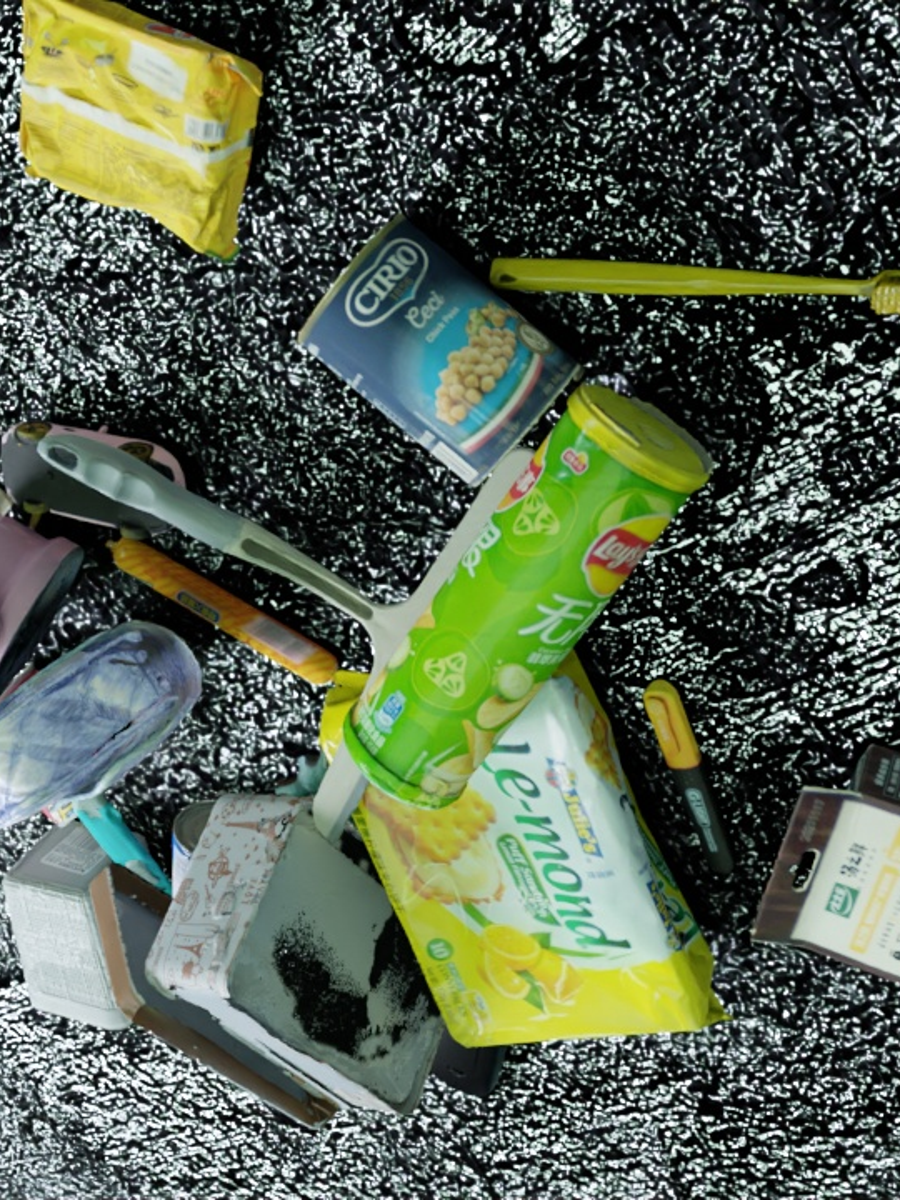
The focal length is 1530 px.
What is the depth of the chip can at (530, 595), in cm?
73.1
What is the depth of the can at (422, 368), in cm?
70.9
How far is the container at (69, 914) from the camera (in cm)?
108.6
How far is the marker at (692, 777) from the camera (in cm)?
80.8
